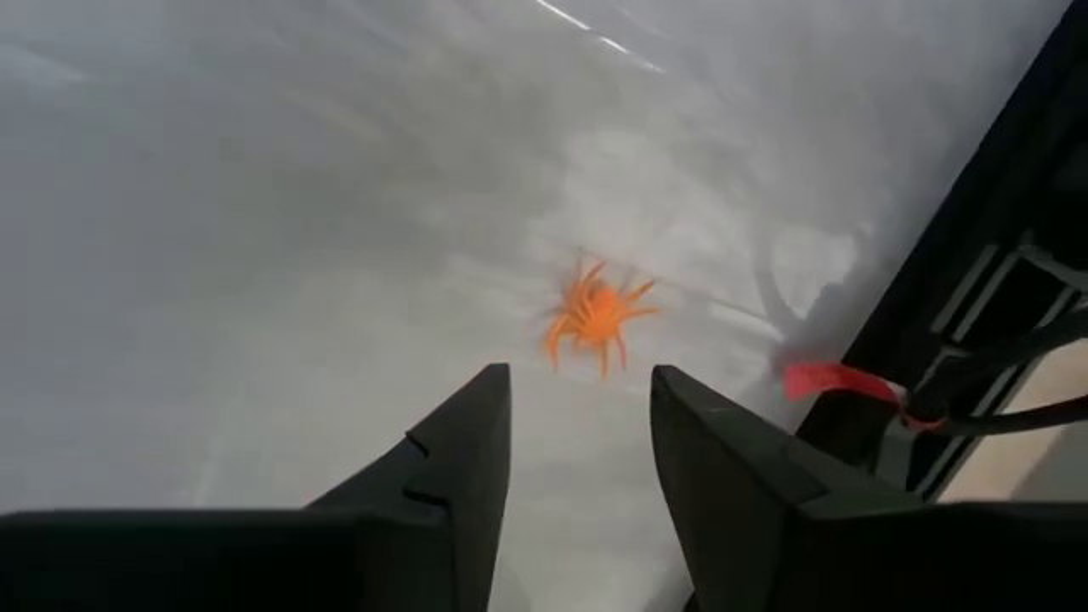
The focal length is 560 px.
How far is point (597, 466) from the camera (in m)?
0.179
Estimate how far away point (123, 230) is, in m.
0.110
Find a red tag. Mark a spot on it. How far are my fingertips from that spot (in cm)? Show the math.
Where the fingertips would meet: at (593, 397), depth: about 10.9 cm
Red tag: at (845, 383), depth: about 18.6 cm
Ahead = object depth - fingertip depth = 18.6 - 10.9 = 7.7 cm
Right of the fingertips: about 9.3 cm
Down from the fingertips: about 0.9 cm
Straight-line distance = sqrt(ahead^2 + right^2 + down^2) = sqrt(7.7^2 + 9.3^2 + 0.9^2) = 12.1 cm
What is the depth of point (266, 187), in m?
0.115
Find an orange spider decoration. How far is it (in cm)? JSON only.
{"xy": [594, 315], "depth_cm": 15.3}
